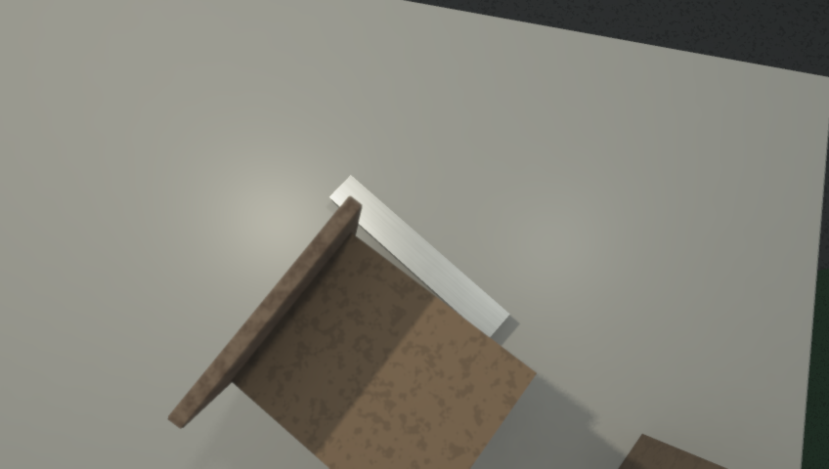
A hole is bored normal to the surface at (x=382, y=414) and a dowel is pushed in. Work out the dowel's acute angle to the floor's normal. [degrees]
0
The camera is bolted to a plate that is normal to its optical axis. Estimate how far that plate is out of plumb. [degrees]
76
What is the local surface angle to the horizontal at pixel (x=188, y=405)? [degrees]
14
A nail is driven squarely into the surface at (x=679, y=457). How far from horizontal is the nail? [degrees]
0
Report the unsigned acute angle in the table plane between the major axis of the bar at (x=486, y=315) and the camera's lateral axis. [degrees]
42
